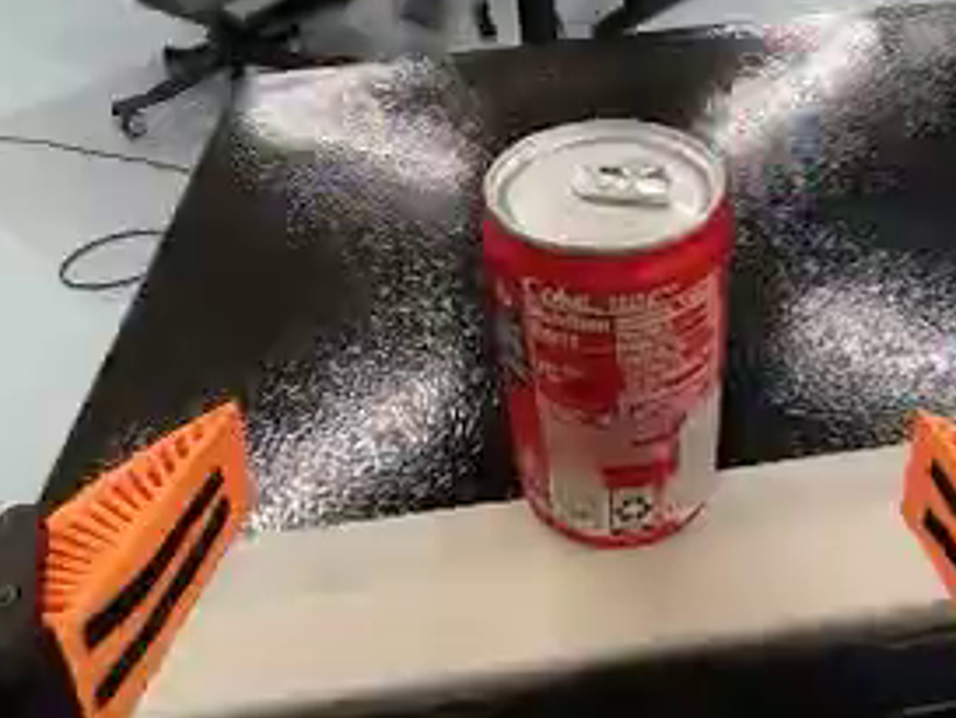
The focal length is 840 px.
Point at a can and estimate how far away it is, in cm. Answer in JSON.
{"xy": [604, 211], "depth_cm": 18.0}
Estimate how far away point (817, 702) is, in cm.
20.1
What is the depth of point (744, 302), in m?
0.31
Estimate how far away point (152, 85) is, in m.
2.43
